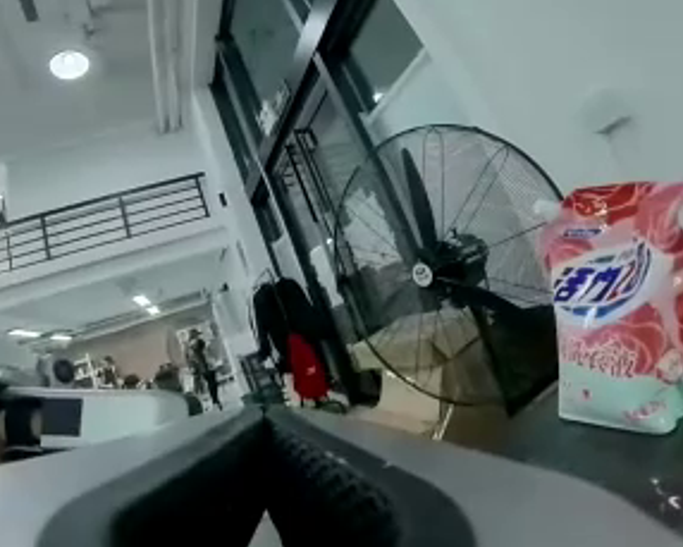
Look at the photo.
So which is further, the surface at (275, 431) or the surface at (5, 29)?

surface at (5, 29)

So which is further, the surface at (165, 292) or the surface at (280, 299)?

surface at (165, 292)

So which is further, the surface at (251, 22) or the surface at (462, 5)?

surface at (251, 22)

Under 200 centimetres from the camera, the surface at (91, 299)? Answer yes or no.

no

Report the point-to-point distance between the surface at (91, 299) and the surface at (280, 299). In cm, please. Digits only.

336

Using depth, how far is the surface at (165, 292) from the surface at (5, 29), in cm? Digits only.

428

